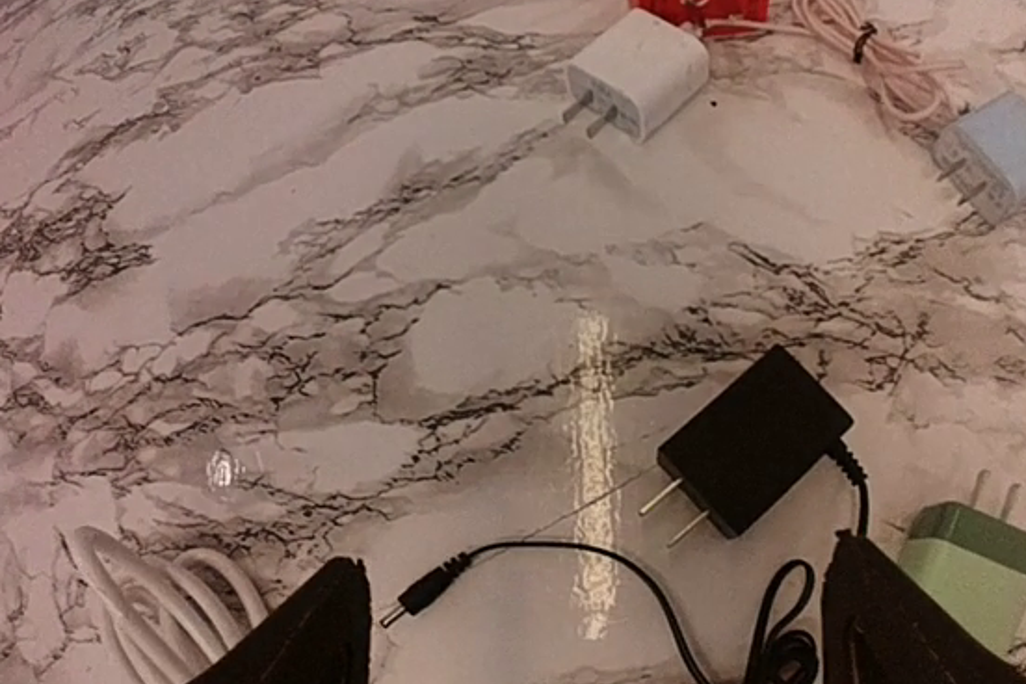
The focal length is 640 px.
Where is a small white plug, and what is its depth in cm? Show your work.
Location: (638, 73)
Endpoints: (592, 40), (670, 118)
Size in pixels = √((670 − 592)² + (118 − 40)²) = 110 px
Actual size ≈ 4.4 cm
Depth = focal length × actual size / size in pixels = 640 × 4.4 / 110 = 25.6 cm
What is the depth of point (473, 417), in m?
0.210
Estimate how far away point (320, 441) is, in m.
0.210
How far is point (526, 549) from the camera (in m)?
0.188
